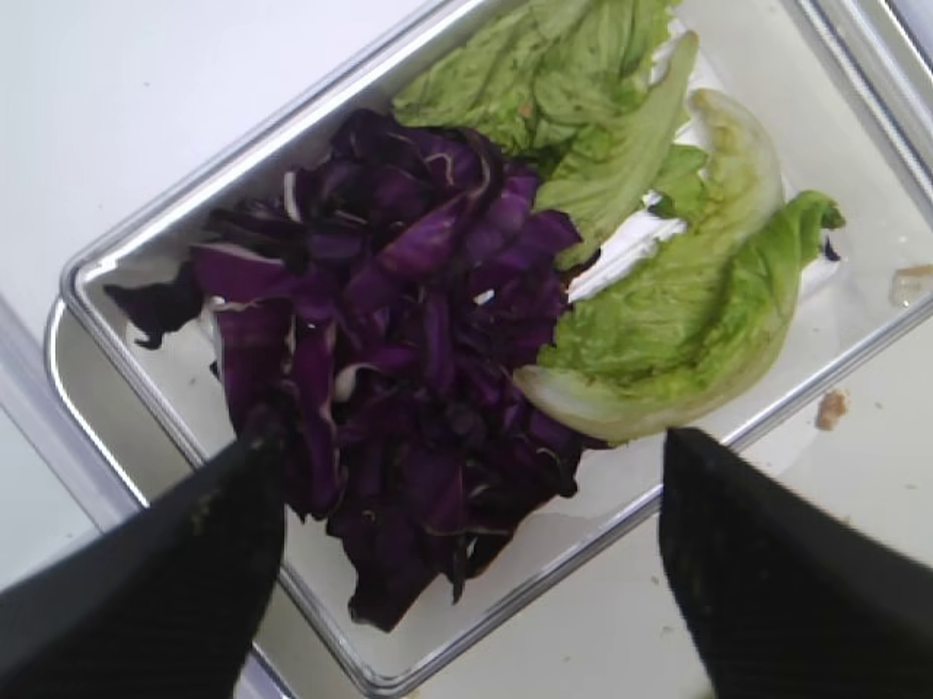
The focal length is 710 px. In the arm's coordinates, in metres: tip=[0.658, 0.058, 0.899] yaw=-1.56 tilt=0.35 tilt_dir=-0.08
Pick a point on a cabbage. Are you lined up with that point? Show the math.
Cabbage: pixel (392, 350)
Going straight down, the gripper lands at: (460, 408)
Gap right in the picture: about -0.019 m
Gap up in the picture: about 0.016 m
Picture right, in the arm's axes = (cos(yaw), sin(yaw)) = (cos(-1.56), sin(-1.56)) = (0.011, -1.000)
Picture up, in the arm's axes = (-sin(yaw), cos(yaw)) = (1.000, 0.011)
Move = gap right * picture right + gap up * picture up = -0.019 * (0.011, -1.000) + 0.016 * (1.000, 0.011) = (0.016, 0.019) m
Target = tip + move = (0.658, 0.058) + (0.016, 0.019) = (0.674, 0.077) m
Length of the move = sqrt(0.016^2 + 0.019^2) = 0.025 m
Lined up (within 0.02 m)? 0.025 >= 0.02, so no
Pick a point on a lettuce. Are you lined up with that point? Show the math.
Lettuce: pixel (656, 291)
Going straight down, the gripper lands at: (460, 408)
Gap right in the picture: about 0.058 m
Gap up in the picture: about 0.032 m
Picture right, in the arm's axes = (cos(yaw), sin(yaw)) = (cos(-1.56), sin(-1.56)) = (0.011, -1.000)
Picture up, in the arm's axes = (-sin(yaw), cos(yaw)) = (1.000, 0.011)
Move = gap right * picture right + gap up * picture up = 0.058 * (0.011, -1.000) + 0.032 * (1.000, 0.011) = (0.033, -0.058) m
Target = tip + move = (0.658, 0.058) + (0.033, -0.058) = (0.691, 0.000) m
Length of the move = sqrt(0.033^2 + (-0.058)^2) = 0.067 m
Lined up (within 0.02 m)? 0.067 >= 0.02, so no
